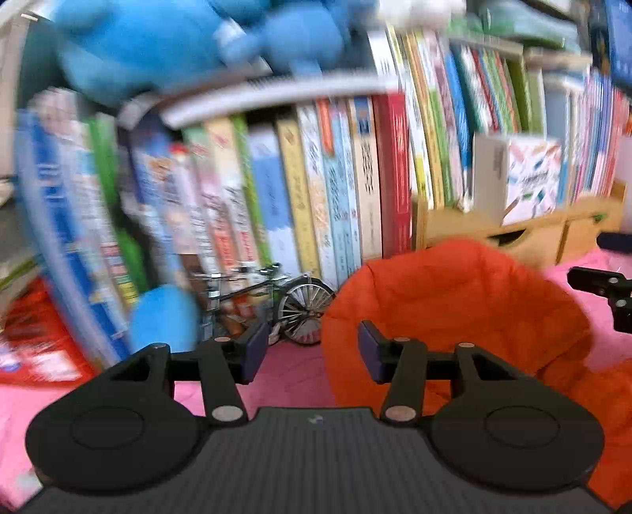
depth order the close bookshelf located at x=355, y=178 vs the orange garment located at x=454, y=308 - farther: close bookshelf
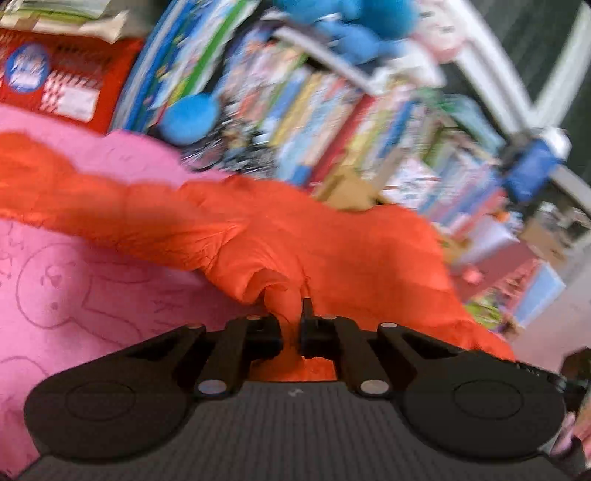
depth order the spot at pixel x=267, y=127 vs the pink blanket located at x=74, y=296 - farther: spot at pixel x=267, y=127
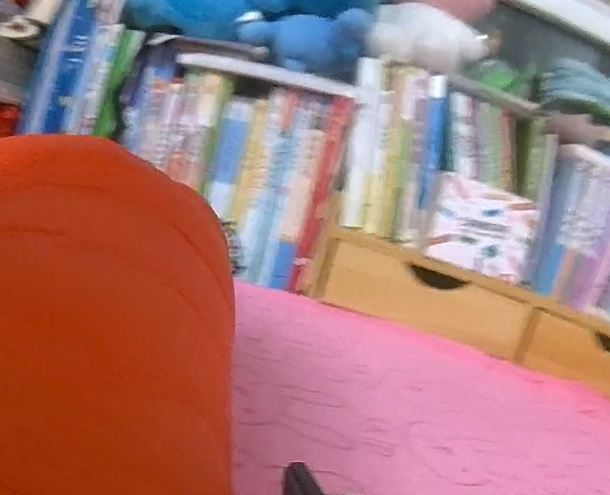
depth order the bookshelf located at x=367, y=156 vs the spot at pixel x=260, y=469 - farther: bookshelf located at x=367, y=156
